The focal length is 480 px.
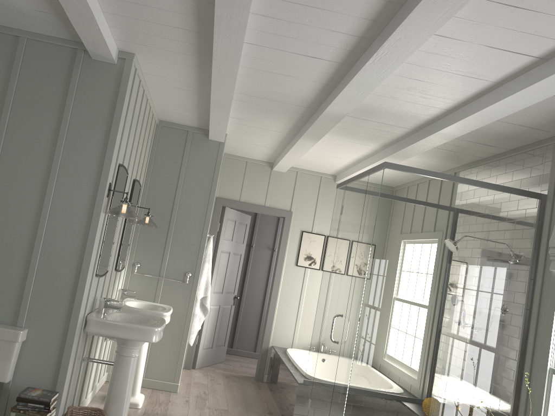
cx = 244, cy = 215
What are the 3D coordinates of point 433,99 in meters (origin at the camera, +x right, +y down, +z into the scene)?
(1.27, -0.78, 3.21)

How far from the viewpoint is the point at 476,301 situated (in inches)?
133

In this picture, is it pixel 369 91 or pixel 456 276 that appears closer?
pixel 369 91

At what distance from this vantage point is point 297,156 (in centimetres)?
519

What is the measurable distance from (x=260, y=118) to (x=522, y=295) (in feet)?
8.32

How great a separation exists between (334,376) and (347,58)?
7.46 ft

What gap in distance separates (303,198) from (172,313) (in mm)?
2335

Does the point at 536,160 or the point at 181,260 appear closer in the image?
the point at 536,160

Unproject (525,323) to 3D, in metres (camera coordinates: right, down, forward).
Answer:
(1.99, 0.76, 3.39)

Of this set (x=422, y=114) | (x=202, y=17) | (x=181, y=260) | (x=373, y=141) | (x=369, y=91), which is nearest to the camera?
(x=202, y=17)

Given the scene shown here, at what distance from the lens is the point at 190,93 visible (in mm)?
4046

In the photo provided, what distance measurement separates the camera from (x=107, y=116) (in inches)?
132

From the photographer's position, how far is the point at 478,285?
3397mm

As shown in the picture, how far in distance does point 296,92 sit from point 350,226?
1.17m

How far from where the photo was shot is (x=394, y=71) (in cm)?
289

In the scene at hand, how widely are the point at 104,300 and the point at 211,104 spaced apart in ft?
5.79

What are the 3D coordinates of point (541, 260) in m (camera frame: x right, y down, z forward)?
(2.08, 0.31, 3.36)

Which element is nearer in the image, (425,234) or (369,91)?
(369,91)

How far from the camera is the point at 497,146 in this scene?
3.93m

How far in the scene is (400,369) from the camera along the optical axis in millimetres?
3311

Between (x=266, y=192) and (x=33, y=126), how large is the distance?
3.42m

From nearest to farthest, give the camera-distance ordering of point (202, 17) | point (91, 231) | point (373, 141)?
point (202, 17)
point (91, 231)
point (373, 141)

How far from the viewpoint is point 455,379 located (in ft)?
10.9
